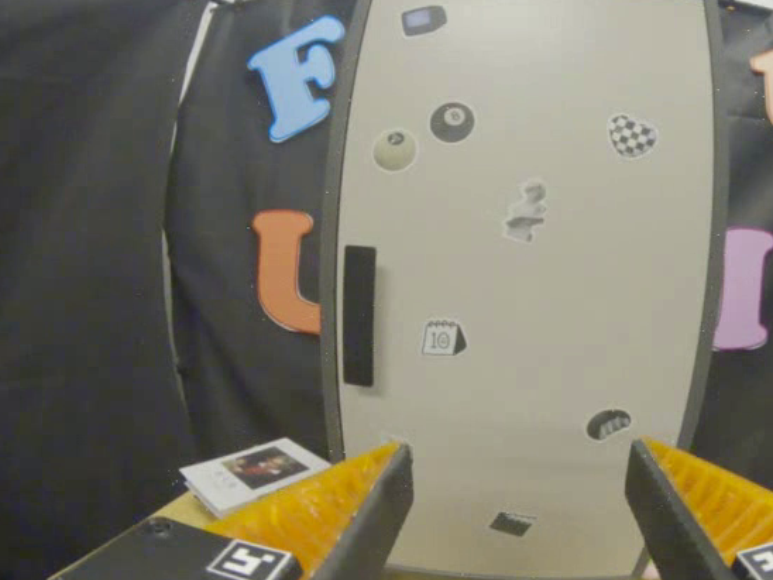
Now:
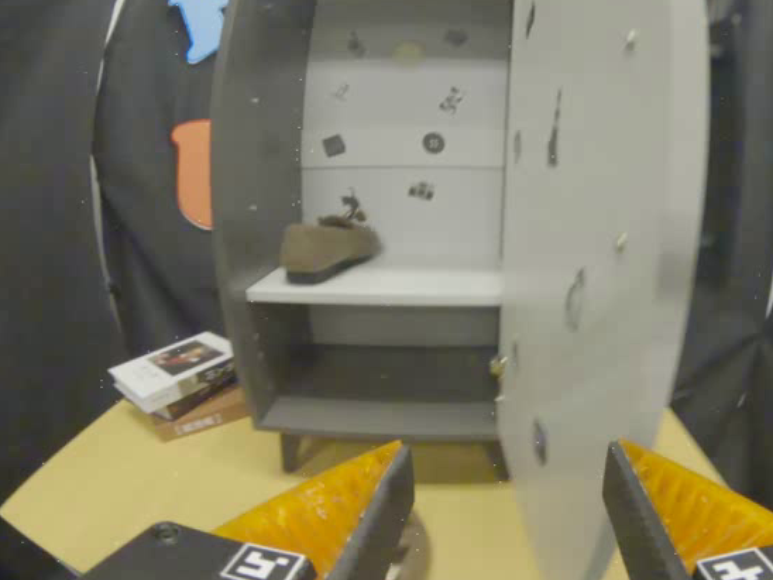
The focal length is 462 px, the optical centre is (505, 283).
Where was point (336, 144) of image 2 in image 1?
hidden
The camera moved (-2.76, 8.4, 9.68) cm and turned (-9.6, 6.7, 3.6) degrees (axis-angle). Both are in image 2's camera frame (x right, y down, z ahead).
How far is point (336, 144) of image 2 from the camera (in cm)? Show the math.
Same point in image 1: hidden, so can't triangulate
Depth by eye ≈ 74.4 cm
